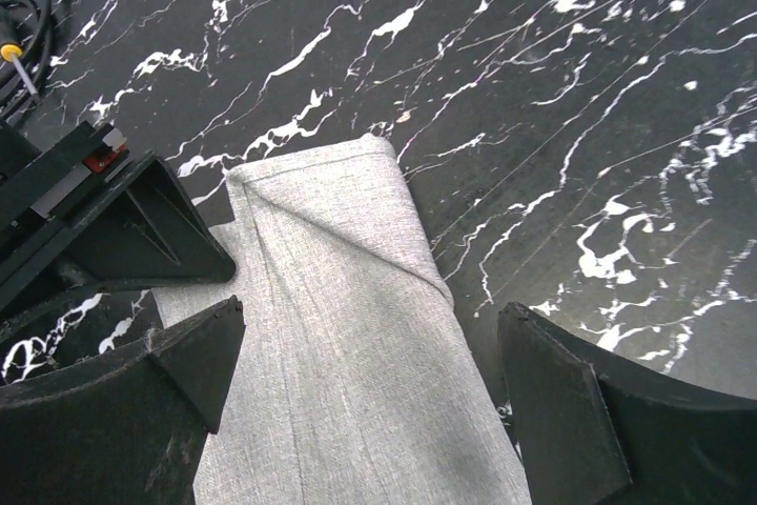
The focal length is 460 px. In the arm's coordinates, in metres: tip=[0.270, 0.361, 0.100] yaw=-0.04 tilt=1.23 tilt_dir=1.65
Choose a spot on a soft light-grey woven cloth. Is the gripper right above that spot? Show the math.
Soft light-grey woven cloth: pixel (361, 418)
Going straight down, the gripper lands at: (423, 344)
Offset right in the picture ≈ -0.032 m
Offset up in the picture ≈ -0.034 m
Picture right, in the arm's axes = (cos(yaw), sin(yaw)) = (cos(-0.04), sin(-0.04)) = (0.999, -0.040)
Picture up, in the arm's axes = (-sin(yaw), cos(yaw)) = (0.040, 0.999)
Move = offset right × picture right + offset up × picture up = -0.032 × (0.999, -0.040) + (-0.034) × (0.040, 0.999) = (-0.033, -0.033) m
Target = tip + move = (0.270, 0.361) + (-0.033, -0.033) = (0.237, 0.328) m
Length of the move = √((-0.033)² + (-0.033)²) = 0.047 m
Lined up (within 0.02 m)? 0.047 ≥ 0.02, so no
